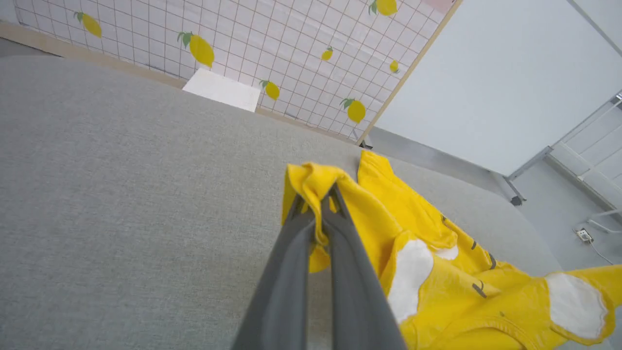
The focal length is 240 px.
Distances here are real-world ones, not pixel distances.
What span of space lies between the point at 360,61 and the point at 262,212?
2.381 feet

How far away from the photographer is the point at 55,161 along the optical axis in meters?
0.21

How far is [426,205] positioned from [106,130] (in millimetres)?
436

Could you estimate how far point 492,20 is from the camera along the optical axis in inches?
34.92

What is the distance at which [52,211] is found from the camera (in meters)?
0.19

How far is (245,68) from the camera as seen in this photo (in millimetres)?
823

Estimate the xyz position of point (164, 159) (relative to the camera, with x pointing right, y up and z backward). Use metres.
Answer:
(-0.163, 0.008, -0.262)

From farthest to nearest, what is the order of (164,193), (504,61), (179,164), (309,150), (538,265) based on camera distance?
(504,61) > (538,265) > (309,150) > (179,164) > (164,193)

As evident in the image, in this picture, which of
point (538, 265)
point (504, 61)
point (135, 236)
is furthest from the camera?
point (504, 61)

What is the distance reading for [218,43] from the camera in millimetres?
761

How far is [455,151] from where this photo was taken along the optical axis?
1379 mm

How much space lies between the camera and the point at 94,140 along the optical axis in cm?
24.6

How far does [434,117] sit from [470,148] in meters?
0.37

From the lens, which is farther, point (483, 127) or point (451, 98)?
point (483, 127)

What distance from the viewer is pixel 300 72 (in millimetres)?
837

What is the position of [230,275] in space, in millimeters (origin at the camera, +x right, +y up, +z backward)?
(-72, -98, -211)

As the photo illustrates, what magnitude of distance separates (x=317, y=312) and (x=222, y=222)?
12.6 centimetres

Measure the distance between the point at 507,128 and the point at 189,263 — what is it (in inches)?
63.68

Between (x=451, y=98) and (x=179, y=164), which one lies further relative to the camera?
(x=451, y=98)

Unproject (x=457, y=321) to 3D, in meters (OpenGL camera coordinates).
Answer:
(0.146, -0.155, -0.228)

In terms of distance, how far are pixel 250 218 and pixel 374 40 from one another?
29.39 inches

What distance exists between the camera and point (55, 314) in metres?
0.15

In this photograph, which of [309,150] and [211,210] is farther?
[309,150]
